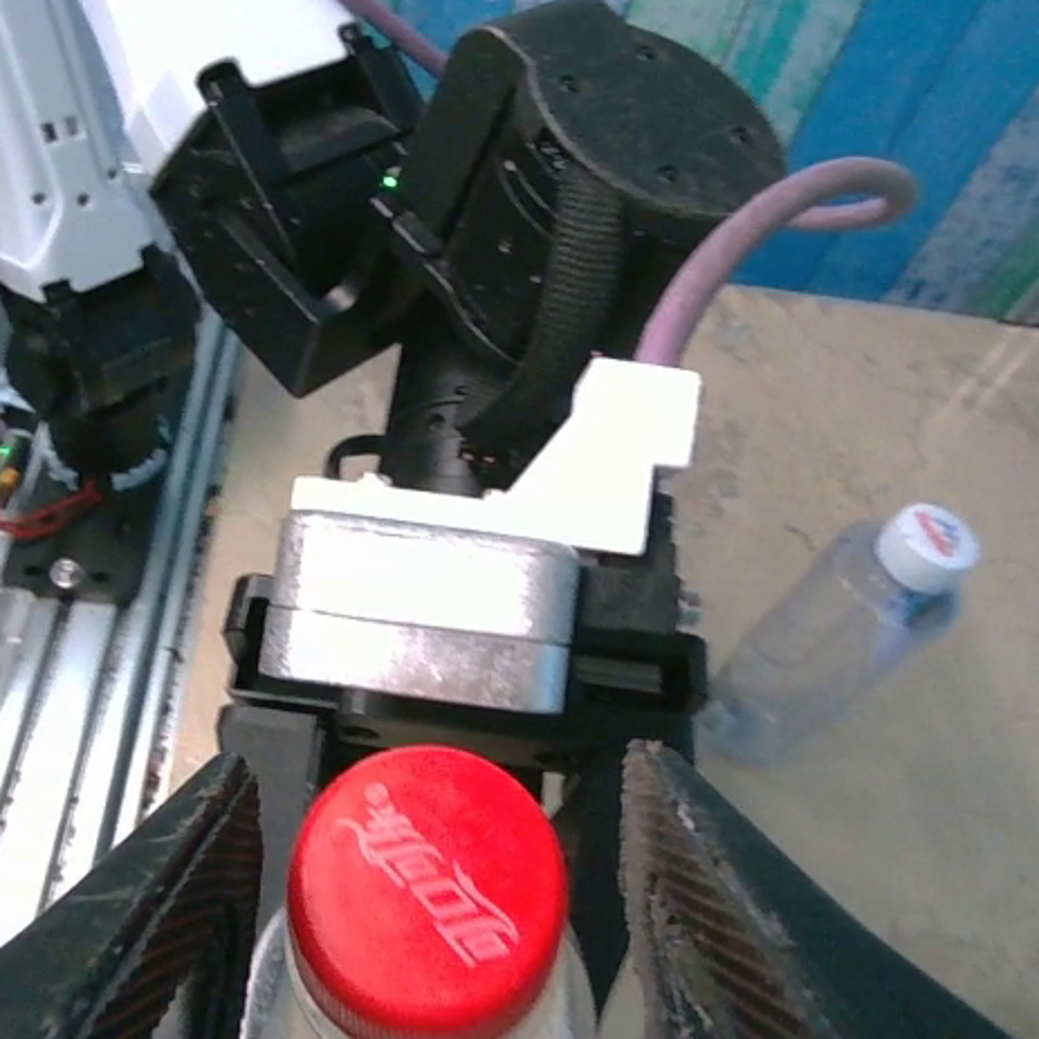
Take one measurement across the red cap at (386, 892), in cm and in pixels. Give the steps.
Physical size ≈ 2.6 cm
Endpoints: (286, 892), (568, 892)
Size in pixels = 568 - 286 = 282 px
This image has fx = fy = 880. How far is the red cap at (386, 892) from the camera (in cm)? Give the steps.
Distance from the camera = focal length × physical size / size in pixels = 880 × 2.6 / 282 = 8.1 cm
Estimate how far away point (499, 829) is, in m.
0.083
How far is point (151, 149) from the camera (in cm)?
24.1
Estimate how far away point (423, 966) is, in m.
0.074
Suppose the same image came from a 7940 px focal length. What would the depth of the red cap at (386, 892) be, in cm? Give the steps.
Distance from the camera = focal length × physical size / size in pixels = 7940 × 2.6 / 282 = 73.2 cm
